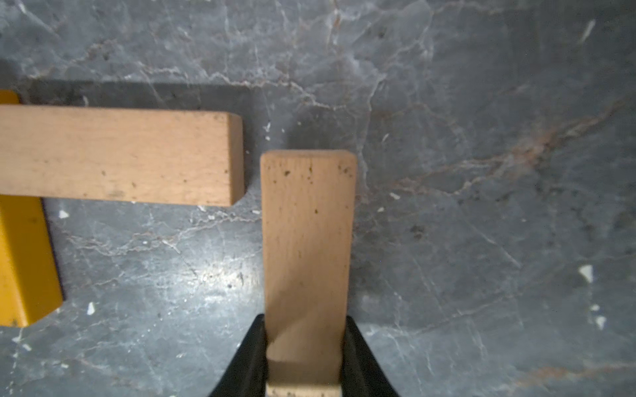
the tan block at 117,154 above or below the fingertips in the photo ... Above.
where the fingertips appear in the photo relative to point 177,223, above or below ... Below.
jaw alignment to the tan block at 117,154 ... 0.067 m left; 0.066 m up.
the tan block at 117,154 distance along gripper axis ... 0.013 m.
